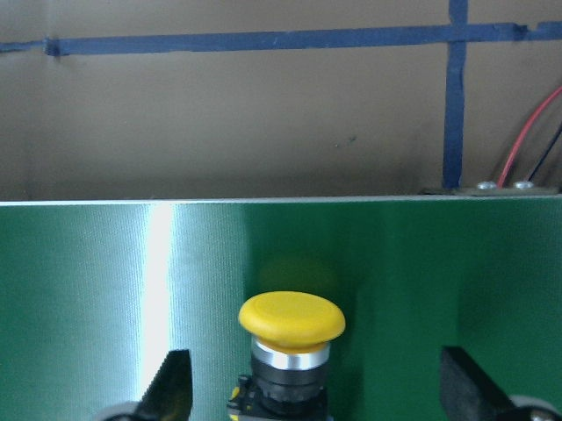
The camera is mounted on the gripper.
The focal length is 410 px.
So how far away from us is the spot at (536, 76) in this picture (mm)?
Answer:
221 mm
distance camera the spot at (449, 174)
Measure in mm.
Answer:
229 mm
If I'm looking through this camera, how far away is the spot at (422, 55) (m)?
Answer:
0.227 m
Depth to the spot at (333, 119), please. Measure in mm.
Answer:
235 mm
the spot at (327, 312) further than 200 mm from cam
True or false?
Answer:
false
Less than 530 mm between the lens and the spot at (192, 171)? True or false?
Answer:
true
